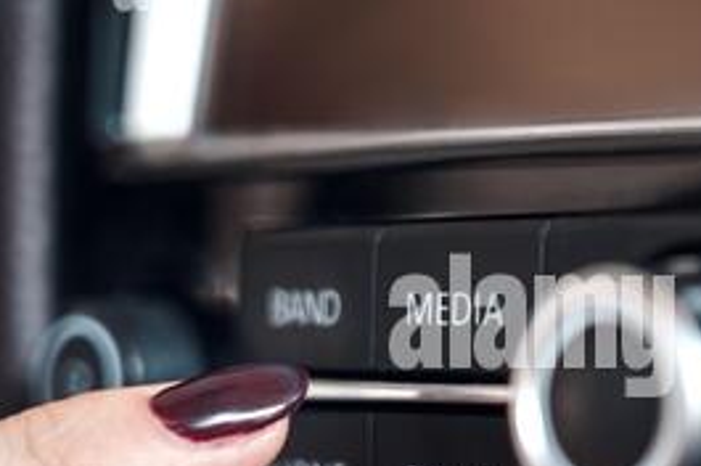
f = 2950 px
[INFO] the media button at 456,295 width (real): 2.1 cm
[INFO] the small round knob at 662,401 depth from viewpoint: 26.4 cm
